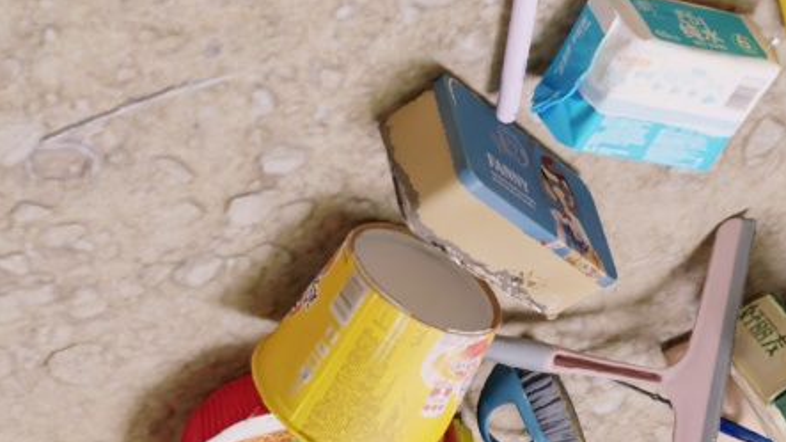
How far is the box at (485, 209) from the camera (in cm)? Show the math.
Opposite edges: (386, 115), (606, 288)
Actual size: about 16.8 cm
Apparent size = sqrt((606 - 386)^2 + (288 - 115)^2) = 280 px
Focal length: about 1630 px
Distance from the camera = focal length * actual size / apparent size = 1630 * 16.8 / 280 = 97.8 cm
